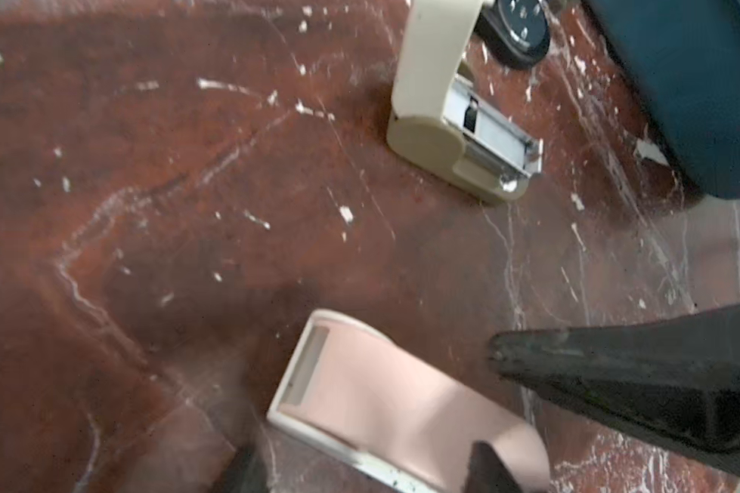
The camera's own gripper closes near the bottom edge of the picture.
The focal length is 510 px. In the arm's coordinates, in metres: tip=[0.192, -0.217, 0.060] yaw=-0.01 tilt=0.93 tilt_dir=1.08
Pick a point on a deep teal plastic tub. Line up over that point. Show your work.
Deep teal plastic tub: at (727, 7)
Where the gripper would land: (302, 458)
Gap right in the picture ≈ 0.170 m
Gap up in the picture ≈ 0.149 m
Picture right, in the arm's axes = (cos(yaw), sin(yaw)) = (cos(-0.01), sin(-0.01)) = (1.000, -0.010)
Picture up, in the arm's axes = (-sin(yaw), cos(yaw)) = (0.010, 1.000)
Move = gap right × picture right + gap up × picture up = 0.170 × (1.000, -0.010) + 0.149 × (0.010, 1.000) = (0.171, 0.147) m
Goal = tip + move = (0.192, -0.217) + (0.171, 0.147) = (0.363, -0.070) m
Distance to move = √(0.171² + 0.147²) = 0.225 m
Lined up to begin with (within 0.02 m)? 0.225 ≥ 0.02, so no
